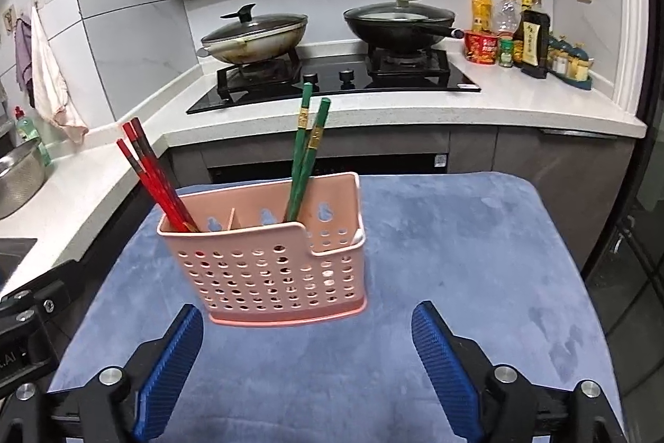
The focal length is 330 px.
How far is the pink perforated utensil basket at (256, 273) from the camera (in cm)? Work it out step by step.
Physical span: about 17.5 cm
Edge pixels: (181, 265), (364, 244)
Span in the image = sqrt((364 - 181)^2 + (265 - 244)^2) = 184 px
Distance = focal length * physical span / span in the image = 330 * 17.5 / 184 = 31.4 cm
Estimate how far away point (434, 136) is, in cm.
67.4
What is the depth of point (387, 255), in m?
0.408
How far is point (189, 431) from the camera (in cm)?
26.8
